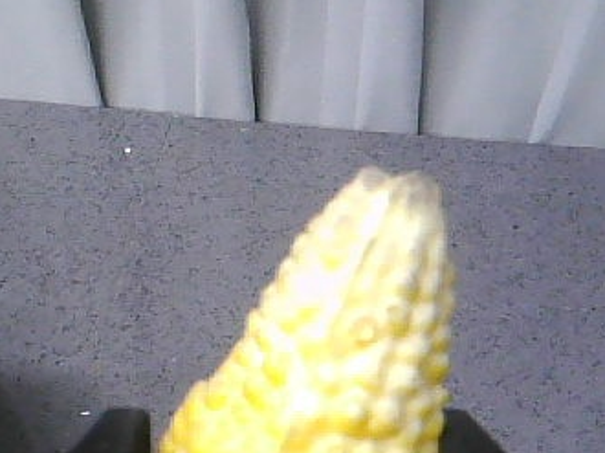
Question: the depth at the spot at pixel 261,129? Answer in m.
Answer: approx. 0.717 meters

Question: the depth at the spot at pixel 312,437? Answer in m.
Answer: approx. 0.100 meters

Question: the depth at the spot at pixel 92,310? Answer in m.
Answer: approx. 0.590 meters

